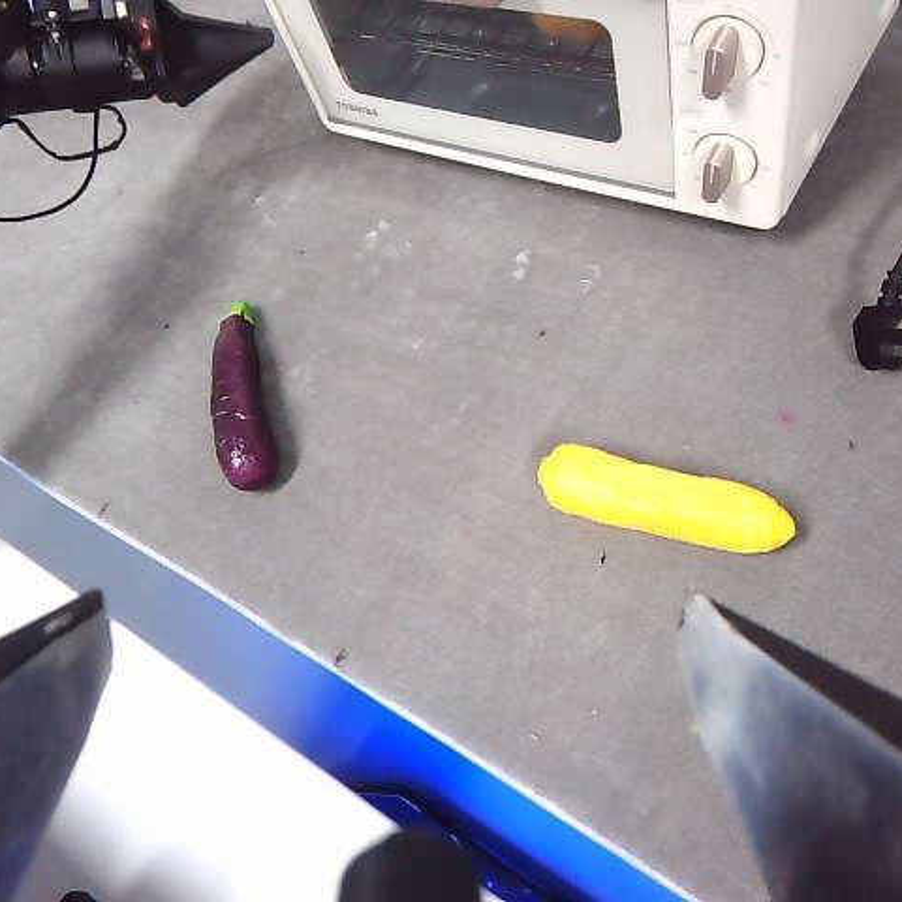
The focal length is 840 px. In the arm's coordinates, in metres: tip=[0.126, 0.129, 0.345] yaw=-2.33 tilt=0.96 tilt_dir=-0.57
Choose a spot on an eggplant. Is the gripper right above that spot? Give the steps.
Eggplant: at (245, 446)
Going straight down, the gripper lands at: (562, 868)
Error right in the image ~ -0.175 m
Error up in the image ~ 0.242 m
Image right, in the arm's axes = (cos(yaw), sin(yaw)) = (cos(-2.33), sin(-2.33)) = (-0.688, -0.725)
Image up, in the arm's axes = (-sin(yaw), cos(yaw)) = (0.725, -0.688)
Move = error right * image right + error up * image up = -0.175 * (-0.688, -0.725) + 0.242 * (0.725, -0.688) = (0.296, -0.040) m
Target = tip + move = (0.126, 0.129) + (0.296, -0.040) = (0.422, 0.089) m
Distance to move = sqrt(0.296**2 + (-0.040)**2) = 0.299 m
Lined up (within 0.02 m)? 0.299 >= 0.02, so no
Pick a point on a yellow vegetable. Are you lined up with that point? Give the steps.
Yellow vegetable: at (726, 515)
Going straight down, the gripper lands at: (562, 868)
Error right in the image ~ 0.101 m
Error up in the image ~ 0.157 m
Image right, in the arm's axes = (cos(yaw), sin(yaw)) = (cos(-2.33), sin(-2.33)) = (-0.688, -0.725)
Image up, in the arm's axes = (-sin(yaw), cos(yaw)) = (0.725, -0.688)
Move = error right * image right + error up * image up = 0.101 * (-0.688, -0.725) + 0.157 * (0.725, -0.688) = (0.044, -0.181) m
Target = tip + move = (0.126, 0.129) + (0.044, -0.181) = (0.170, -0.052) m
Distance to move = sqrt(0.044**2 + (-0.181)**2) = 0.186 m
Lined up (within 0.02 m)? 0.186 >= 0.02, so no
